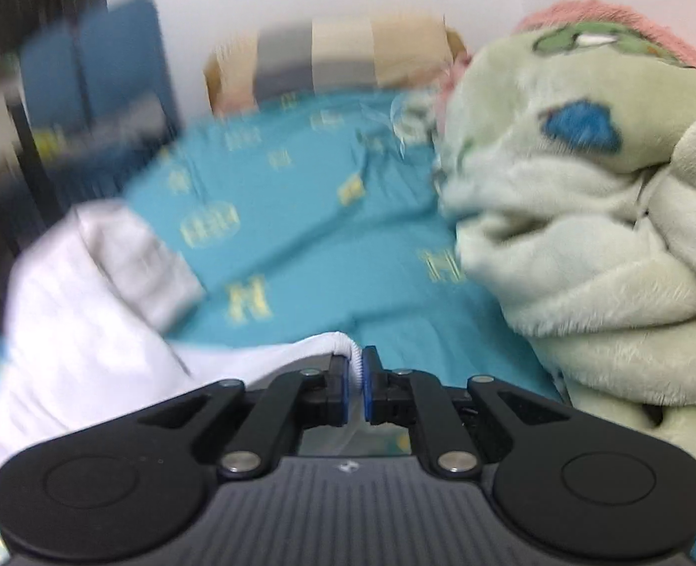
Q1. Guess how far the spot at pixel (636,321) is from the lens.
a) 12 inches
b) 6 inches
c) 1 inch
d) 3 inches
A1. b) 6 inches

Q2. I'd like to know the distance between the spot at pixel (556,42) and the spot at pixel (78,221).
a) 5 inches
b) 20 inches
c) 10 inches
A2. b) 20 inches

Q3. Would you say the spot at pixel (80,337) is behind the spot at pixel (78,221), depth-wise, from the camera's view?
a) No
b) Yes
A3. a) No

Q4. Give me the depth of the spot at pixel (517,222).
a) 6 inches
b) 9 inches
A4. b) 9 inches

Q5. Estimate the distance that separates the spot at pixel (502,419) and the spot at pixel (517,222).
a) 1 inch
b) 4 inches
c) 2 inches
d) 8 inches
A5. d) 8 inches

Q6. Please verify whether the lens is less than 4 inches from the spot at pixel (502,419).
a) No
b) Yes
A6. b) Yes

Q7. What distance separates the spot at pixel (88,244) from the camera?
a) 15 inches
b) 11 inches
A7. b) 11 inches

